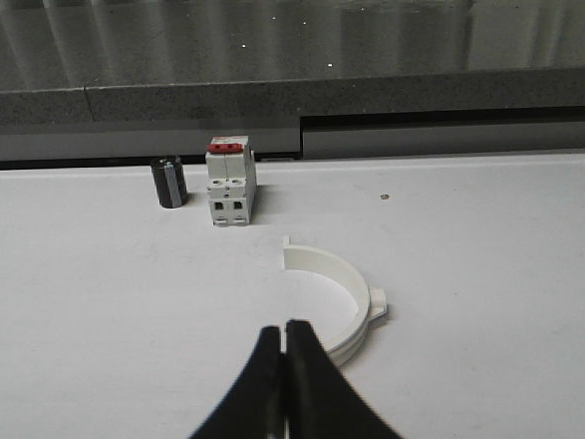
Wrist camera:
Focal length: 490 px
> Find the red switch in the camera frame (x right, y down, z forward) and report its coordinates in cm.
(-4.5, -3.8, 43.8)
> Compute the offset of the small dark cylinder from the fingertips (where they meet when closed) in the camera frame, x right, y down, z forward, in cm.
(-11.1, -7.7, 36.2)
